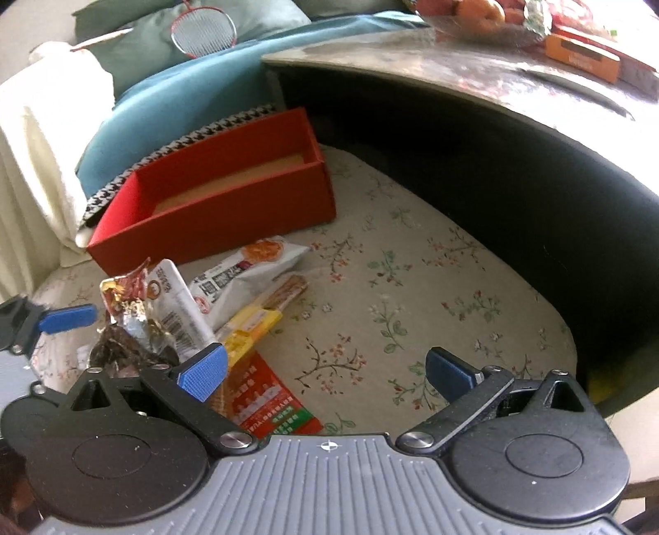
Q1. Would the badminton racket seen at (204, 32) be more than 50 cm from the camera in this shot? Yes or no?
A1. yes

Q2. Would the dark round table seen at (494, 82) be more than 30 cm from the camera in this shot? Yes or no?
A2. no

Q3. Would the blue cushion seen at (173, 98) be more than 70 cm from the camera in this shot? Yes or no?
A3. no

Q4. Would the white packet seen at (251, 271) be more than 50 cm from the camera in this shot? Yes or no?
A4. no

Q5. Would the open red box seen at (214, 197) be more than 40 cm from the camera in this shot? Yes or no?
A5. no

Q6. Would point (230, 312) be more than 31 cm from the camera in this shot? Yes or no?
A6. no

